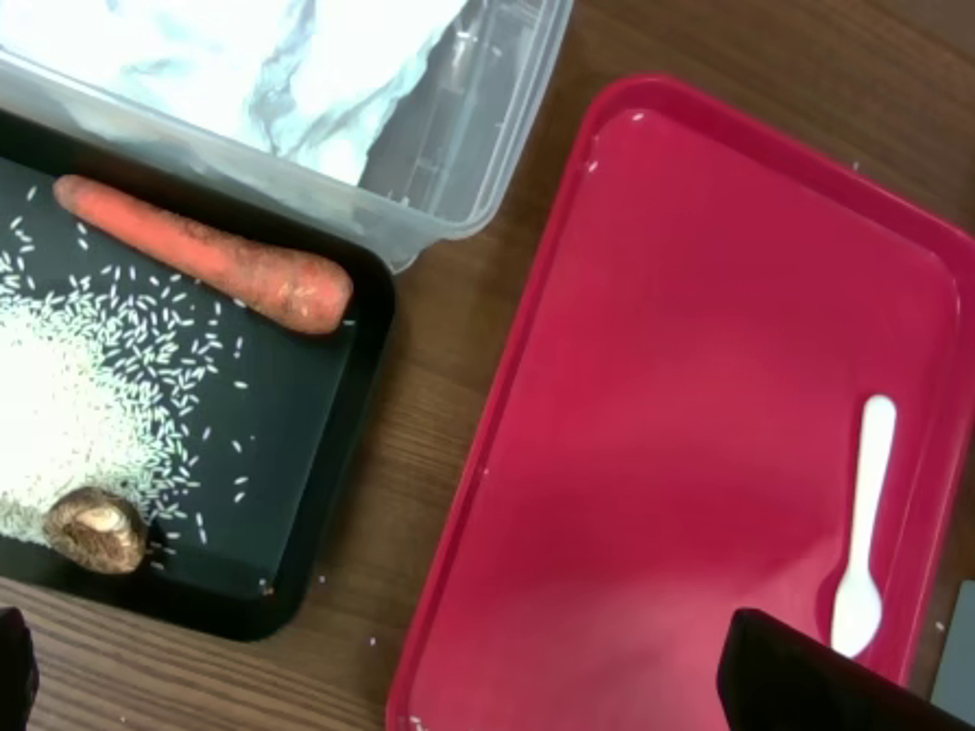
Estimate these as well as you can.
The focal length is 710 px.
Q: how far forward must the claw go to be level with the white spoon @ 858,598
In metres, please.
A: That'd be 0.249 metres.
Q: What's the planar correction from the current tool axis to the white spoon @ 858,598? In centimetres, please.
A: It's 28.1 centimetres to the right and 21.8 centimetres down in the gripper's frame.
